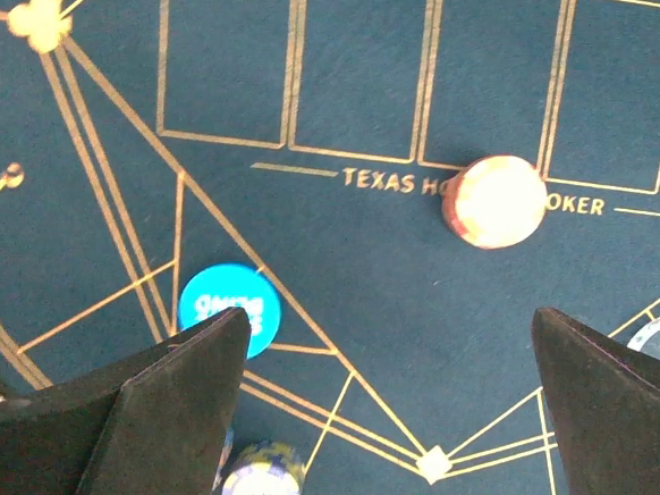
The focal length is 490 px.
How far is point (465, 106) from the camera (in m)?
0.236
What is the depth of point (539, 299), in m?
0.255
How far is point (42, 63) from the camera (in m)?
0.224
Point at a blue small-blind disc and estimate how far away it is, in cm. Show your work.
Position in the image: (226, 285)
Endpoints: (187, 285), (278, 326)
Span in the image = √((278 - 187)² + (326 - 285)²) = 100 px
Real span ≈ 4.9 cm
Distance from the camera = focal length · real span / span in the image = 490 · 4.9 / 100 = 24.0 cm
